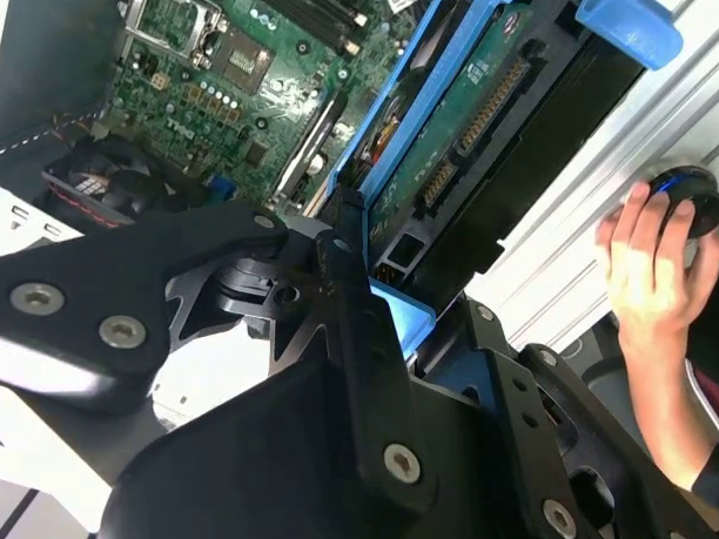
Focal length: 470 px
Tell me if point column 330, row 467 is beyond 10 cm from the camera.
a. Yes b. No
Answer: b. No
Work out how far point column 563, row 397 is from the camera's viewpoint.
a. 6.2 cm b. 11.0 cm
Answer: b. 11.0 cm
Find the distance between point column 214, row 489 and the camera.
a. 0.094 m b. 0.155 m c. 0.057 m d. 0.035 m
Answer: c. 0.057 m
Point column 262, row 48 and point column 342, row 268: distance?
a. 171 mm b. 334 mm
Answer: b. 334 mm
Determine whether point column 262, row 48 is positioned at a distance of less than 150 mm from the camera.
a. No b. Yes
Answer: a. No
